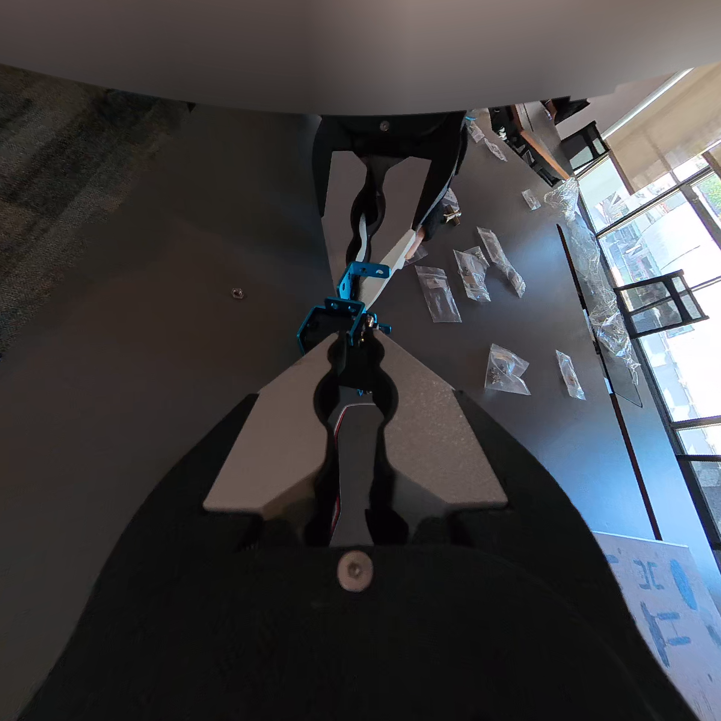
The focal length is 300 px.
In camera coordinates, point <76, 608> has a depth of 4.3 in.
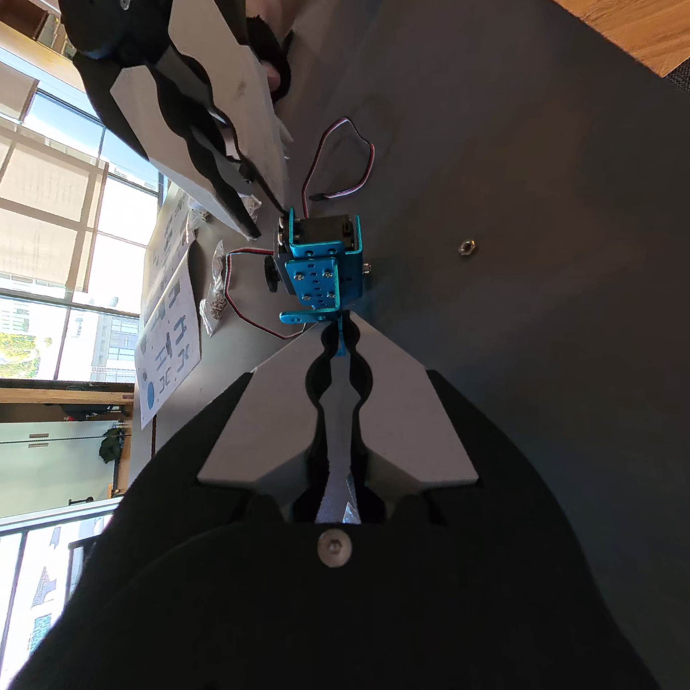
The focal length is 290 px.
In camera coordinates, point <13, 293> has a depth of 114.9 in.
